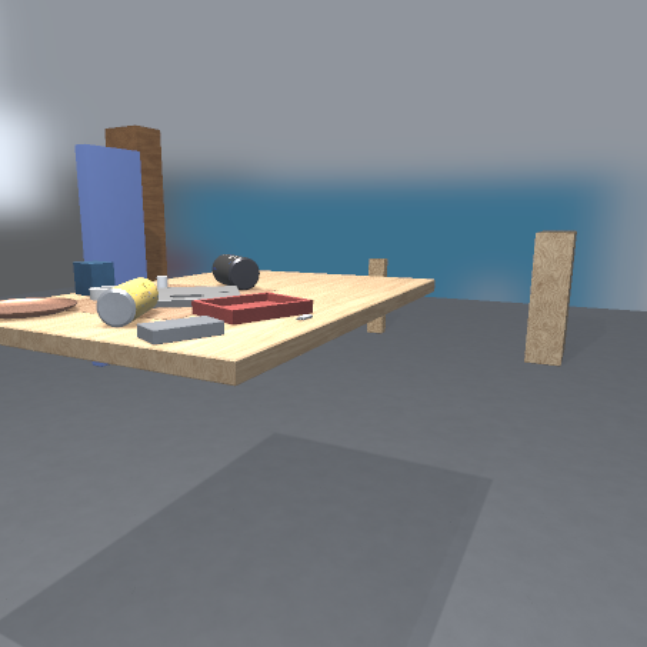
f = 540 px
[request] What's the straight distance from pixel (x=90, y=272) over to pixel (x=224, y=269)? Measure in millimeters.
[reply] around 253 mm
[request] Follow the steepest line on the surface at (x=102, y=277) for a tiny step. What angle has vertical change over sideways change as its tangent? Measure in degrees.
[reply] around 90°
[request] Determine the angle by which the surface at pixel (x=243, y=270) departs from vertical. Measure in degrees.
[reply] around 0°
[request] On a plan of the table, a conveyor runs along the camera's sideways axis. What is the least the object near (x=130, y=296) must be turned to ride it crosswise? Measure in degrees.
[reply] around 3°
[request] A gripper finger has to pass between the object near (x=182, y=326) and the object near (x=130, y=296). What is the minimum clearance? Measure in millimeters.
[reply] around 59 mm
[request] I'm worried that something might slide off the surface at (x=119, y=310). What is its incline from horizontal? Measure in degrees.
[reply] around 90°
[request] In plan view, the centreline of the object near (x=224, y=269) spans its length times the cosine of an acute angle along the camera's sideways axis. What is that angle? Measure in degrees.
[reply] around 63°
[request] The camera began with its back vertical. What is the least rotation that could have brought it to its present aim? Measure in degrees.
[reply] around 11°
